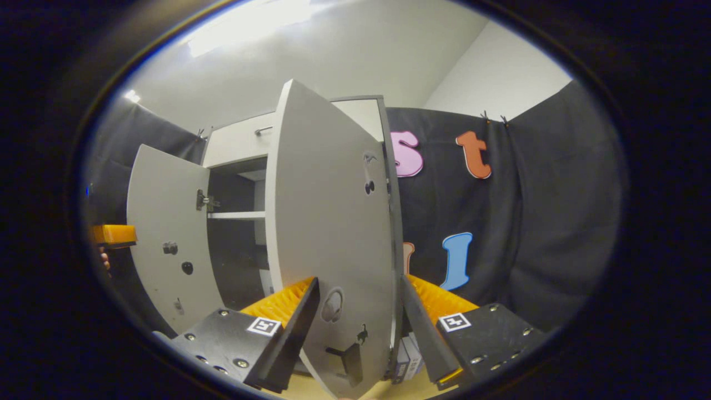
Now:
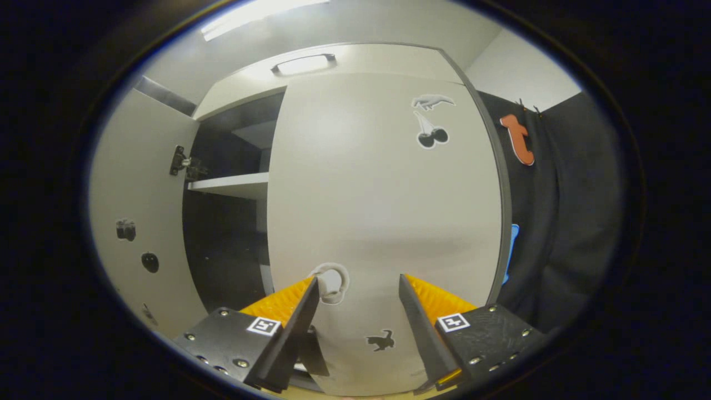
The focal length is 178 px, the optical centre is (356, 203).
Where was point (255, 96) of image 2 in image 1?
[249, 158]
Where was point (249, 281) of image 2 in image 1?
[252, 282]
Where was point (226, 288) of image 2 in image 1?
[236, 286]
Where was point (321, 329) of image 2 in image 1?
hidden
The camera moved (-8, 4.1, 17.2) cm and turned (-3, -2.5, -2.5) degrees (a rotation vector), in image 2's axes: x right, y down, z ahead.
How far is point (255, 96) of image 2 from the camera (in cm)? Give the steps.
Match in image 1: (249, 158)
Lens distortion: too large to triangulate
Depth ≈ 20.3 cm
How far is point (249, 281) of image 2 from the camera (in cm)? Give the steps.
Match in image 1: (252, 282)
Lens distortion: too large to triangulate
Depth ≈ 41.3 cm
